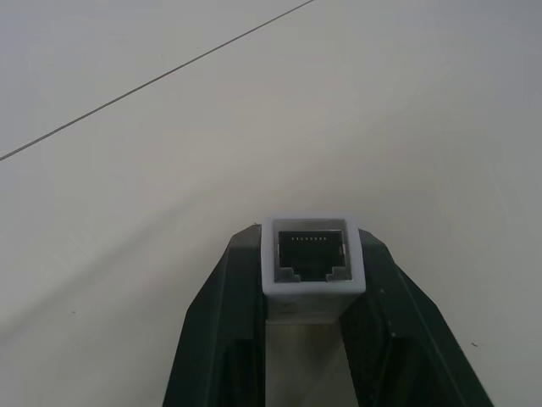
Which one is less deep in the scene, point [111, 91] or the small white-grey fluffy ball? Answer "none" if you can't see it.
none
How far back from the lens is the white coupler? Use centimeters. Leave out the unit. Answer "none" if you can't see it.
7.3
